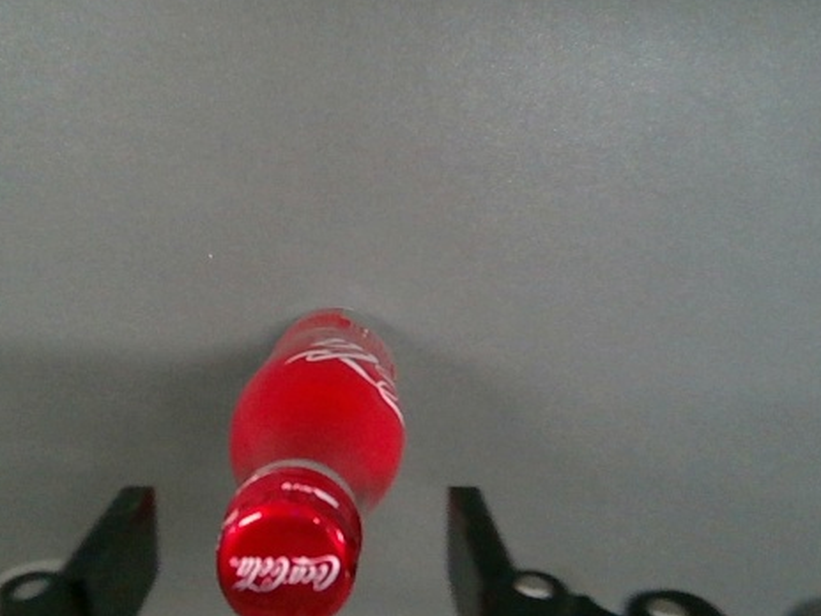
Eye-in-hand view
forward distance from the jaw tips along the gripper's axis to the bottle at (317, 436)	2 centimeters
